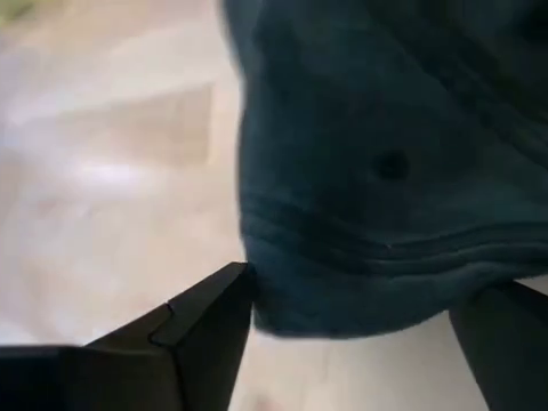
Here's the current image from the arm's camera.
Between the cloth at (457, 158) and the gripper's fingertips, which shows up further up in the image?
The cloth at (457, 158)
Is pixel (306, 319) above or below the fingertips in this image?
Below
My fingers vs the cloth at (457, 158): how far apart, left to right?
Right 3.0 cm
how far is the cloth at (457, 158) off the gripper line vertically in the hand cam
Up 3.2 cm
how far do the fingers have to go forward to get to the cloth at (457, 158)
0.8 cm
